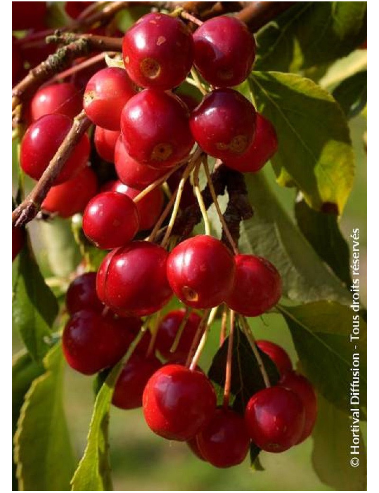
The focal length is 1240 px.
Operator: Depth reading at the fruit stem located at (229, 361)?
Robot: about 43.5 centimetres
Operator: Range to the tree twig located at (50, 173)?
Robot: about 40.2 centimetres
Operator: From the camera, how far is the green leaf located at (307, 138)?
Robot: about 47.0 centimetres
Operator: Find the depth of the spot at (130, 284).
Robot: about 40.4 centimetres
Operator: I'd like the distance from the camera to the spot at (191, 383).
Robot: about 41.5 centimetres
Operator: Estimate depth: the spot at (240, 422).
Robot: about 43.4 centimetres
